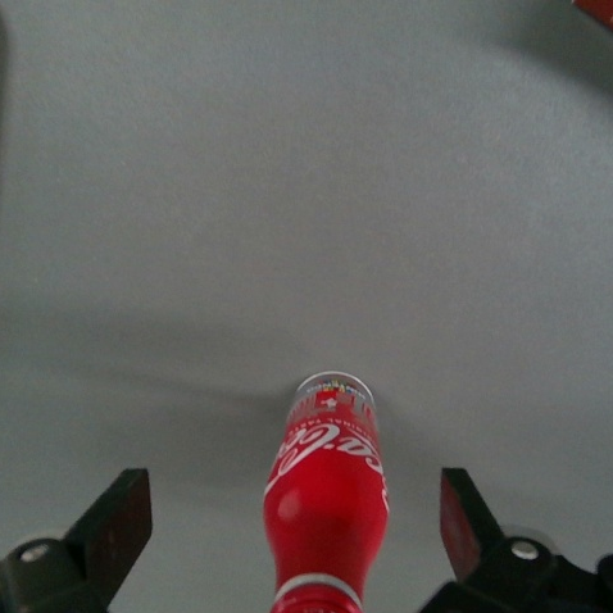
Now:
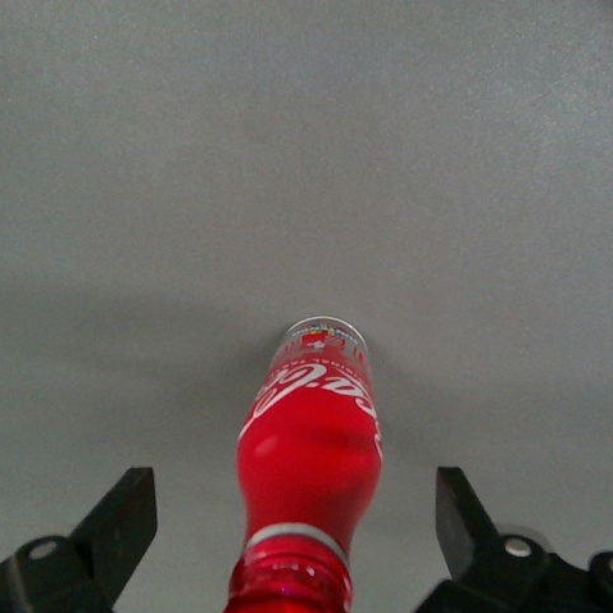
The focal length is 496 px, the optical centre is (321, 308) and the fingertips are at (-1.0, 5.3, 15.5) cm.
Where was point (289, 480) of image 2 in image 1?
[311, 534]
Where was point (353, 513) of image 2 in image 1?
[364, 561]
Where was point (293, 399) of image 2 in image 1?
[312, 460]
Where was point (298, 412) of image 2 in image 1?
[317, 473]
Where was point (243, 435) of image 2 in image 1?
[269, 490]
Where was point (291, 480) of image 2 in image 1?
[313, 534]
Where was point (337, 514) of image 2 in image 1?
[352, 564]
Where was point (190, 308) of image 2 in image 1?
[213, 362]
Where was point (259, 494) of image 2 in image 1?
[286, 548]
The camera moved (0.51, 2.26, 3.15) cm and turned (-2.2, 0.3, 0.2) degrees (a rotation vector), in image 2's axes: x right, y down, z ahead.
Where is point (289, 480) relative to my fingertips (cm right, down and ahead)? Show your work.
Same point in image 1: (311, 534)
Lens distortion: small, but the point shifts too little to triangulate reliably
Depth by eye ≈ 14.4 cm
Right of the camera = (x - centre x) * depth / focal length = (289 - 321) * 14.4 / 496 = -0.9 cm
Down from the camera = (y - centre y) * depth / focal length = (480 - 308) * 14.4 / 496 = 5.0 cm
Offset = (right, down, depth) - fingertips = (-0.9, 5.0, 14.4) - (-1.0, 5.3, 15.5) = (0.1, -0.3, -1.1) cm
Would closing now pinch that exact spot? yes
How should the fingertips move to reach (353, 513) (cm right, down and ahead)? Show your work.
Same point in image 1: (364, 561)
Lens distortion: small, but the point shifts too little to triangulate reliably
Depth by eye ≈ 14.6 cm
Right of the camera = (x - centre x) * depth / focal length = (353 - 321) * 14.6 / 496 = 0.9 cm
Down from the camera = (y - centre y) * depth / focal length = (513 - 308) * 14.6 / 496 = 6.0 cm
Offset = (right, down, depth) - fingertips = (0.9, 6.0, 14.6) - (-1.0, 5.3, 15.5) = (1.9, 0.7, -0.9) cm
Would closing now pinch that exact spot? yes
